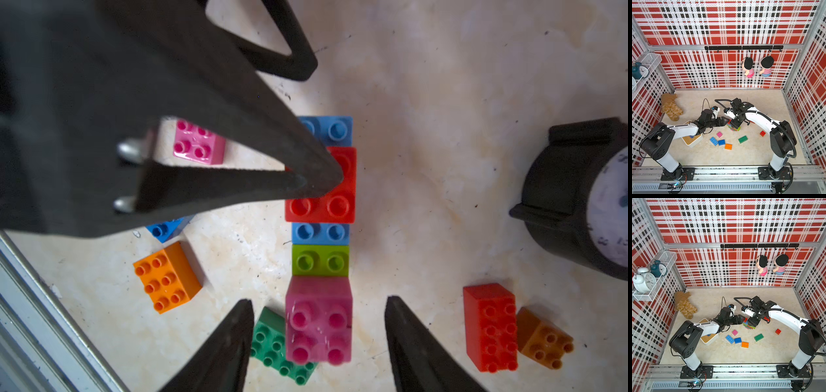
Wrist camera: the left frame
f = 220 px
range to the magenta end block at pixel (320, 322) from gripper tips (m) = 0.006
